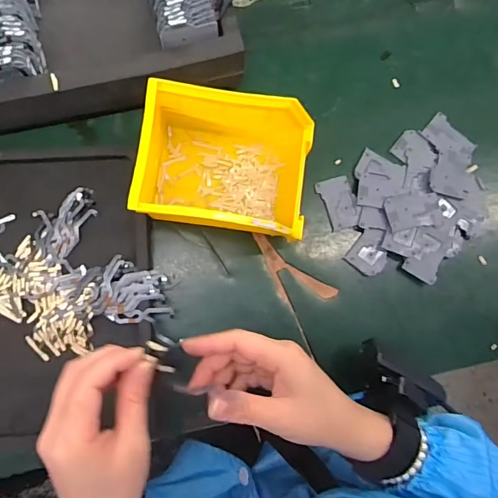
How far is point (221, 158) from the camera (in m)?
0.322
